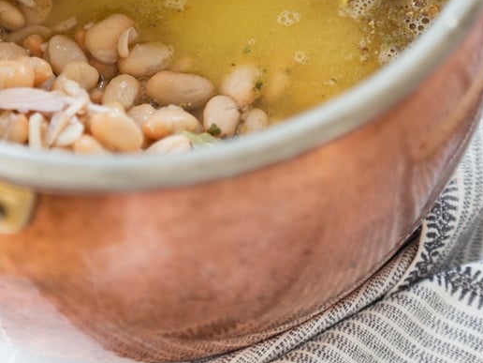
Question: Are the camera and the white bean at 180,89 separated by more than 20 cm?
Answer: yes

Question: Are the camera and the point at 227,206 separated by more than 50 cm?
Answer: no

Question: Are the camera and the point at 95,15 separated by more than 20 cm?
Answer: yes

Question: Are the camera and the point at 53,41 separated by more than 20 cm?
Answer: yes

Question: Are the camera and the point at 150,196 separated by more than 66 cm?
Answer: no

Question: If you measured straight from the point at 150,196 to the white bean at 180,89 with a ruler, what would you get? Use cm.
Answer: about 10 cm

